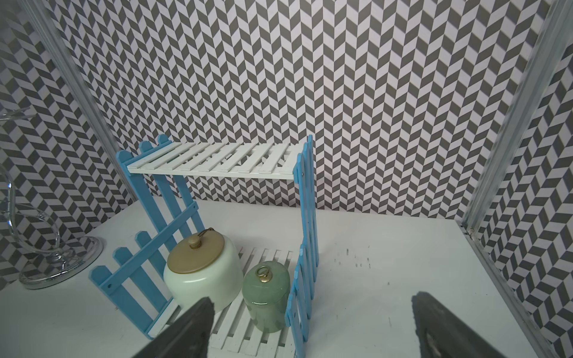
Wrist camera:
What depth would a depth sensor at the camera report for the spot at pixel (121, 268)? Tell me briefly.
Looks like 32.8 cm.
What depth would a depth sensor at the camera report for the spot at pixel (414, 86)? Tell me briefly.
Looks like 45.0 cm.
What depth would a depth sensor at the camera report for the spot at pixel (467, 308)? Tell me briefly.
Looks like 39.6 cm.
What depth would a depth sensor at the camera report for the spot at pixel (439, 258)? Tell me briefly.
Looks like 48.8 cm.
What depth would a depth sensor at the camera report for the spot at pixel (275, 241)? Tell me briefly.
Looks like 54.8 cm.
